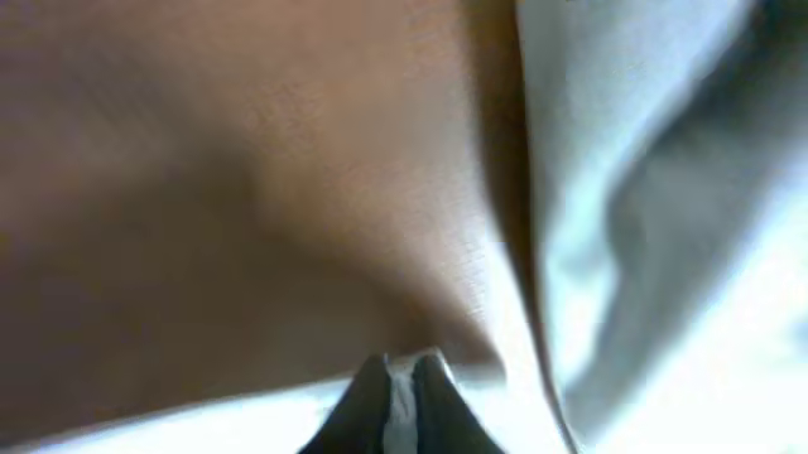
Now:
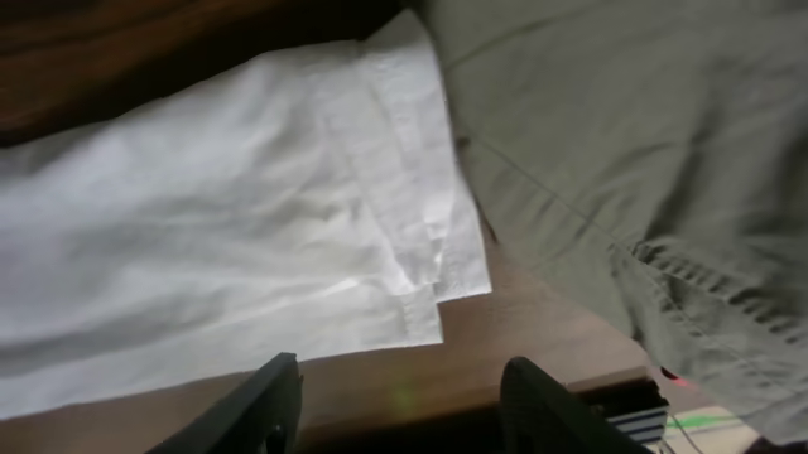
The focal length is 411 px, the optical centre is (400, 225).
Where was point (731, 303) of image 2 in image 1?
out of view
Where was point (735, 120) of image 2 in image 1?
out of view
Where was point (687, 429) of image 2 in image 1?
out of view
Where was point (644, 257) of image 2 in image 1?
out of view
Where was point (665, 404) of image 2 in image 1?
out of view
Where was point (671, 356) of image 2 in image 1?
out of view
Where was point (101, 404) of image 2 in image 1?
out of view
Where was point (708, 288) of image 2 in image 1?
out of view
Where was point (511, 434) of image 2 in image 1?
on the gripper
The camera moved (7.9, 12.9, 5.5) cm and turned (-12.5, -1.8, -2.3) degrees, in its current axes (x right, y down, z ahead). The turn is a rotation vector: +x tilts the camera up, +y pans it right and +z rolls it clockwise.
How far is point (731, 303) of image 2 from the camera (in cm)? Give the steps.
In image 1: out of view, so can't triangulate
Depth by eye ≈ 21.4 cm
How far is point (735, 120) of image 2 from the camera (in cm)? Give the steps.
In image 1: out of view, so can't triangulate
Depth by eye ≈ 16.8 cm
